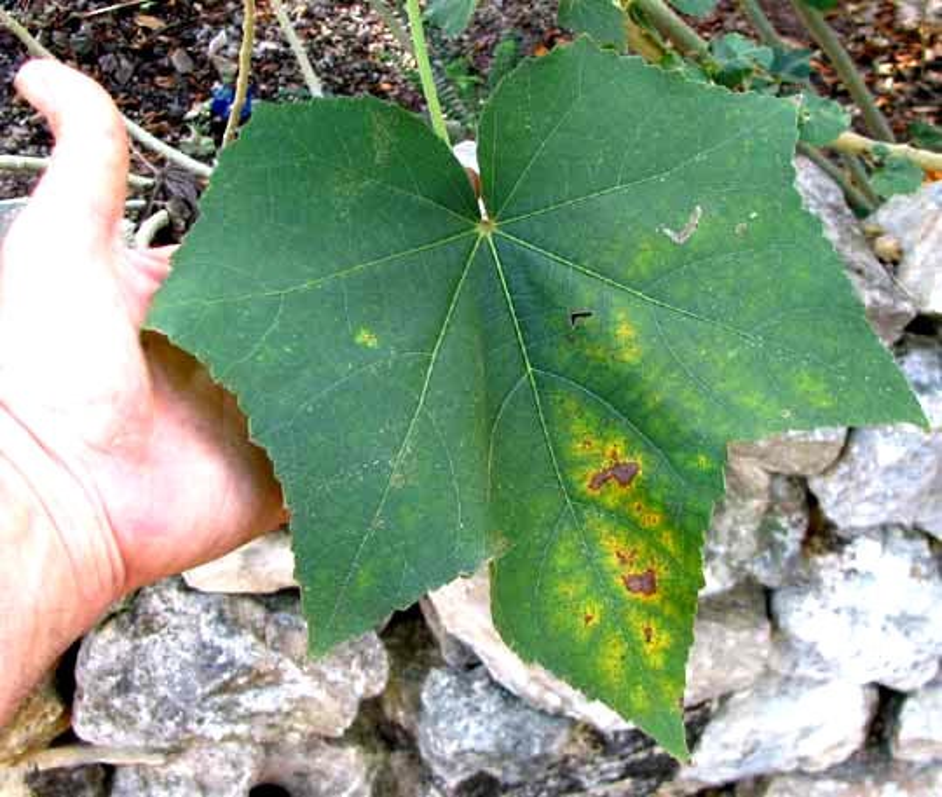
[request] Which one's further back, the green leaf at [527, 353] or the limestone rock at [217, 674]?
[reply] The limestone rock.
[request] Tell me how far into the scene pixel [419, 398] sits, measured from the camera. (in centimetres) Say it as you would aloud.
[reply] Fifty-one centimetres.
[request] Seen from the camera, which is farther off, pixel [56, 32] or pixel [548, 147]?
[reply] Pixel [56, 32].
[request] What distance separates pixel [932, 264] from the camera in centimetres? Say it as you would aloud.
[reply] Sixty-nine centimetres.
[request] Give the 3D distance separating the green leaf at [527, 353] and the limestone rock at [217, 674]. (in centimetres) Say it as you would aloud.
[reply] Twenty-eight centimetres.
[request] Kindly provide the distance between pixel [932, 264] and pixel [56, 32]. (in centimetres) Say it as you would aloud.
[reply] Fifty centimetres.
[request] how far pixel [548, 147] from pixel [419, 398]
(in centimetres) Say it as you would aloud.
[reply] Nine centimetres.
